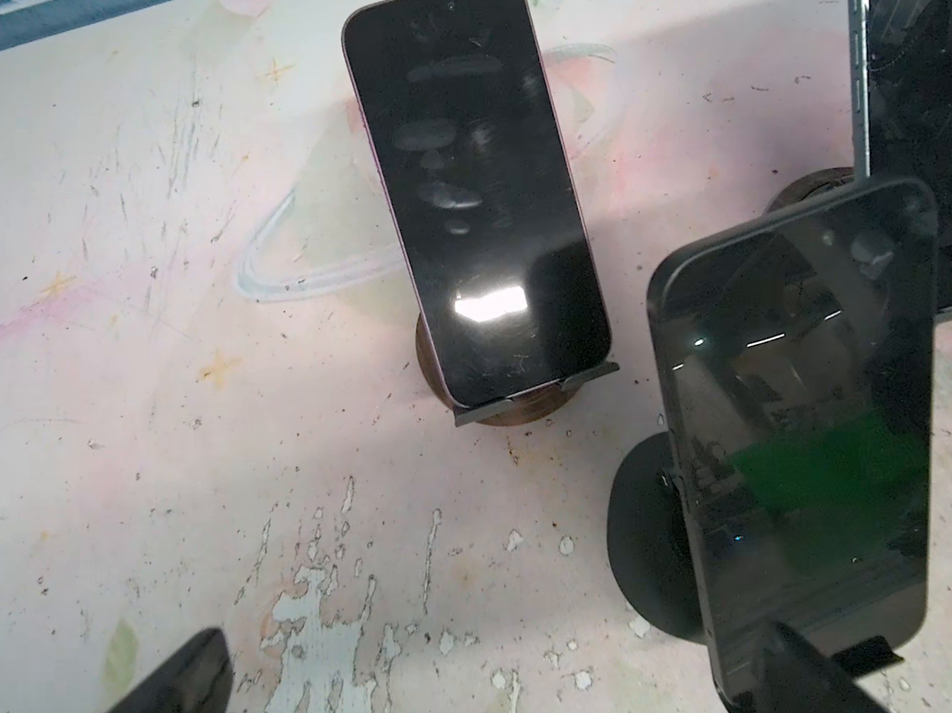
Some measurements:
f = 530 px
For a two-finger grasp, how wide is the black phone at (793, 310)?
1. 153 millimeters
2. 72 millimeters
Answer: 2. 72 millimeters
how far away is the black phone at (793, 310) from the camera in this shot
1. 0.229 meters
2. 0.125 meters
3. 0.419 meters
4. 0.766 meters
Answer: 2. 0.125 meters
